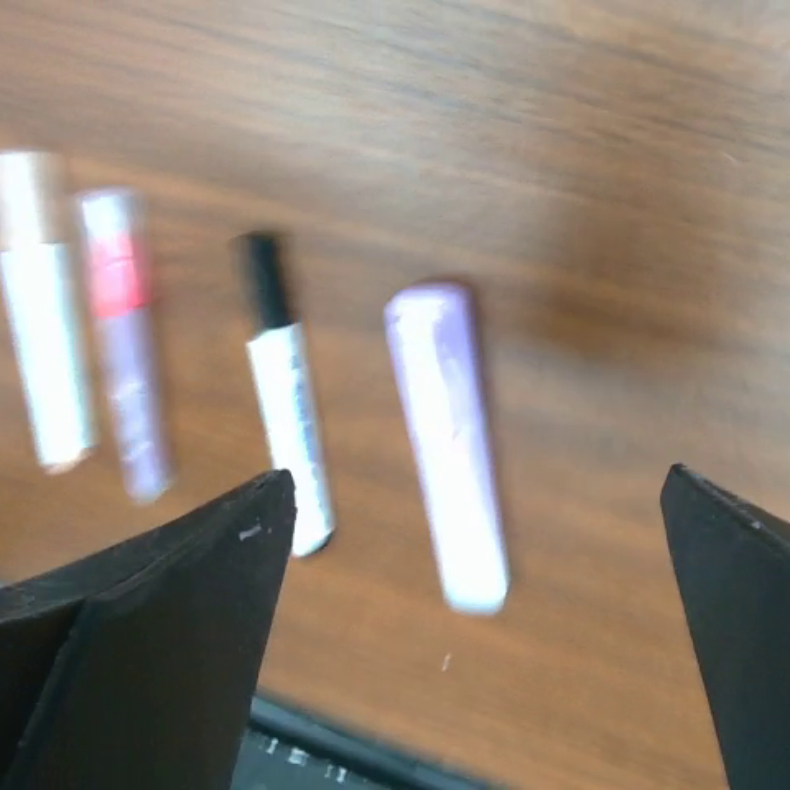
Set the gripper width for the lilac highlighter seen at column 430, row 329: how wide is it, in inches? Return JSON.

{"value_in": 0.9}

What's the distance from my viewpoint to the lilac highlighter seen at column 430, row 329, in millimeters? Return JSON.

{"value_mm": 186}

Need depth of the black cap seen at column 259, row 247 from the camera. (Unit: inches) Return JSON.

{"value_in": 7.8}

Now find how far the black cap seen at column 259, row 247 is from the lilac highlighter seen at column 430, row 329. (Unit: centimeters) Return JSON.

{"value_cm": 6.1}

